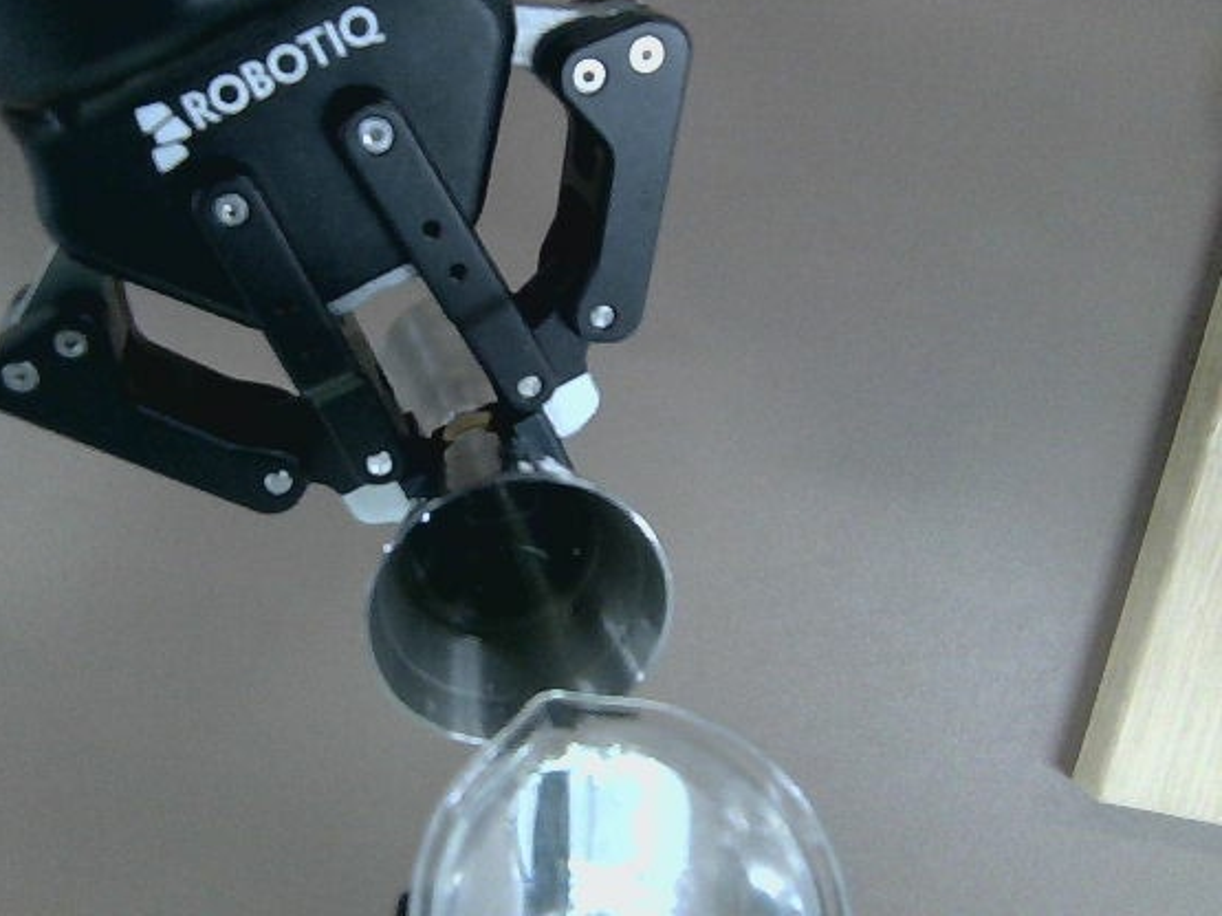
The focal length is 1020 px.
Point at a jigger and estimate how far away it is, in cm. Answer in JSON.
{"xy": [518, 597], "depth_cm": 17.5}
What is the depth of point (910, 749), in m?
0.392
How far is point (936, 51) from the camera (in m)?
0.360
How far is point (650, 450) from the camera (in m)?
0.369
